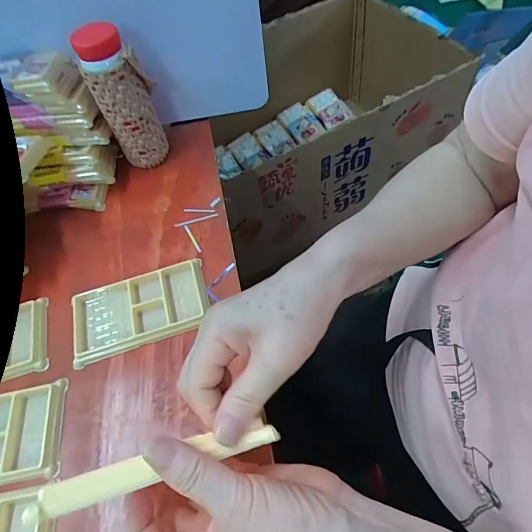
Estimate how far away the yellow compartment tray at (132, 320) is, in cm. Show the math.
Endpoints: (73, 333), (206, 288)
True span ≈ 14.1 cm
Span in pixels = √((206 - 73)² + (333 - 288)²) = 140 px
Focal length ≈ 380 px
Depth = focal length × true span / span in pixels = 380 × 14.1 / 140 = 38.3 cm
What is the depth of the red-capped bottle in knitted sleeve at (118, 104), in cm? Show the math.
Endpoints: (87, 23), (162, 163)
True span ≈ 18.3 cm
Span in pixels = √((162 - 87)² + (163 - 23)²) = 159 px
Depth = focal length × true span / span in pixels = 380 × 18.3 / 159 = 43.7 cm
